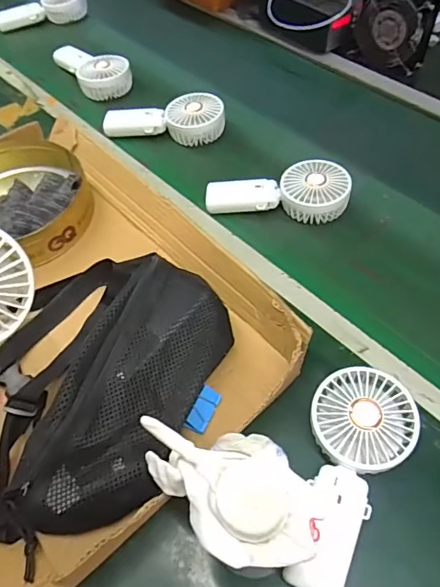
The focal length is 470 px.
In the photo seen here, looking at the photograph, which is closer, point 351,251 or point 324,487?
point 324,487

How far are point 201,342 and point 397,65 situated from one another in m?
0.628

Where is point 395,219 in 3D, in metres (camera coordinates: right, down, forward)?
(0.225, -0.096, 0.599)

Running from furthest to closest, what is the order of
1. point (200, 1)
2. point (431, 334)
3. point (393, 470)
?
point (200, 1) > point (431, 334) > point (393, 470)

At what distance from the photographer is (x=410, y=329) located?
52.5cm

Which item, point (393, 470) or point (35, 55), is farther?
point (35, 55)

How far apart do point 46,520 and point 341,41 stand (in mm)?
854

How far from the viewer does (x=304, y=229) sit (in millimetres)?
596

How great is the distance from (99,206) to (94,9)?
2.016 ft

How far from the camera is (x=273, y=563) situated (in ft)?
0.880

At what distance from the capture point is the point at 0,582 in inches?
13.93

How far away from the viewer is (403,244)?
0.581 metres

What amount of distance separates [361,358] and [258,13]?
2.408ft

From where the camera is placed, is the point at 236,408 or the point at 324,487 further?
the point at 236,408

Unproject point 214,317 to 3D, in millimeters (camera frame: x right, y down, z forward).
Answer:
(-6, 24, 455)

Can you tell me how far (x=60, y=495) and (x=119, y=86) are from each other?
64.3 cm

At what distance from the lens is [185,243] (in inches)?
21.52

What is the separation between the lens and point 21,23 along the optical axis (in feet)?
3.071

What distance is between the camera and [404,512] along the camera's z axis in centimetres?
38.2

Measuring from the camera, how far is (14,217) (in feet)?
1.862

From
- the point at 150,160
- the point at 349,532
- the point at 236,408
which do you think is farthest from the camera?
the point at 150,160

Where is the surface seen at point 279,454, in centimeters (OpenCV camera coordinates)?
(3.9, 10.5, 30.3)

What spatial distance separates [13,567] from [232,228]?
422 mm
